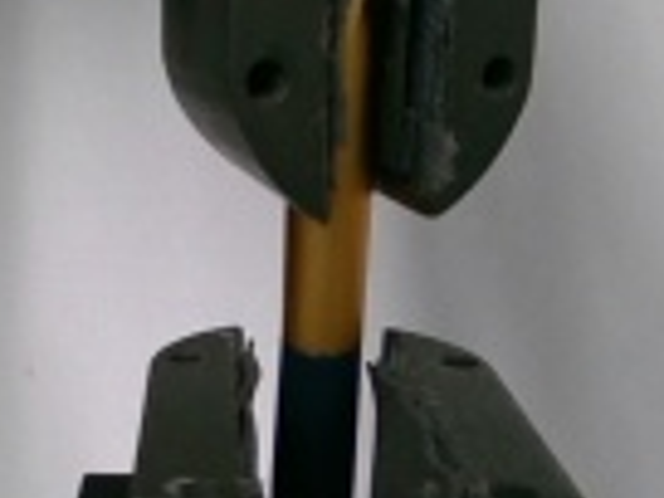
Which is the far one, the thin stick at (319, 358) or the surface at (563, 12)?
the surface at (563, 12)
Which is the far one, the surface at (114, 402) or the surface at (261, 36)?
the surface at (114, 402)
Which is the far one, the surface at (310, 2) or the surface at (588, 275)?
the surface at (588, 275)
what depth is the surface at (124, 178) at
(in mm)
~226 mm
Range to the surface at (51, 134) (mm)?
~230 mm
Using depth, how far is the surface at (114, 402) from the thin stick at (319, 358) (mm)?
~122 mm
